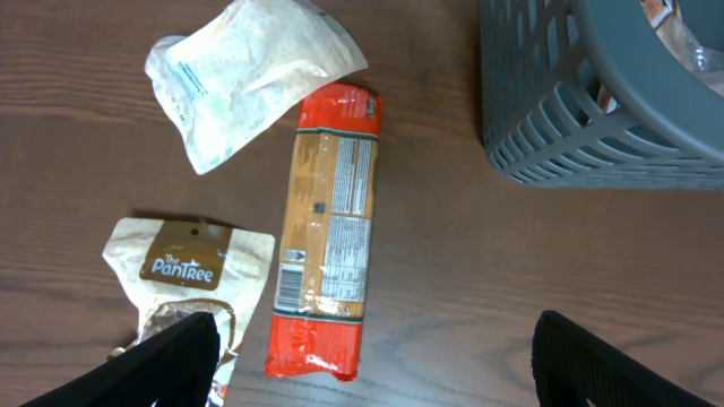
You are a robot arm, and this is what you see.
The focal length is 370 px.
An arrow in the image starts at the packet near (315,337) and ends at the PanTree pouch near (189,266). Ignoring vertical movement, which way does it point, left or right? Answer: Left
Someone meant to say 'the right one' of the packet near (315,337) and the PanTree pouch near (189,266), as the camera sees them, but said 'the left one' by mistake. Which did they intend, the packet near (315,337) or the PanTree pouch near (189,266)? Answer: The packet
With scissors working down from the picture's top, which of the packet near (315,337) or the white pouch near (232,74) do they reach first? Answer: The white pouch
For a loop over y counting up from 0 in top-left-origin pixel coordinates, which is reached first, the white pouch near (232,74) or the PanTree pouch near (189,266)? Answer: The white pouch
